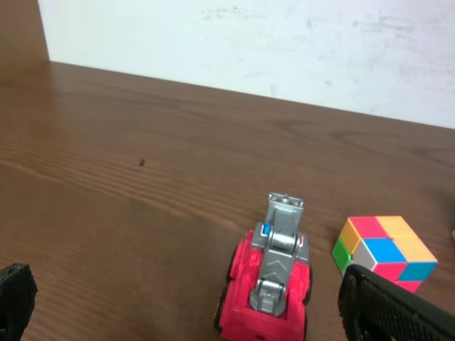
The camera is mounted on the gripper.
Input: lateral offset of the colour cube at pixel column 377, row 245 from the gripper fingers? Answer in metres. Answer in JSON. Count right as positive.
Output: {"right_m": 0.155}
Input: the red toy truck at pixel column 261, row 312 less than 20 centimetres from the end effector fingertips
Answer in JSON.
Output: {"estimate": true}
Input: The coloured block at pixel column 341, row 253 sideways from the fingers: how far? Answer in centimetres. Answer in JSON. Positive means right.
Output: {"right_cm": 14.3}
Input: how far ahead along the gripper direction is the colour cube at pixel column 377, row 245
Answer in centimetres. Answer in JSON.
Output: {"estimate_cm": 13.1}
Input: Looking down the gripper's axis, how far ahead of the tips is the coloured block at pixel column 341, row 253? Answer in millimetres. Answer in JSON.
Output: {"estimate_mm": 155}
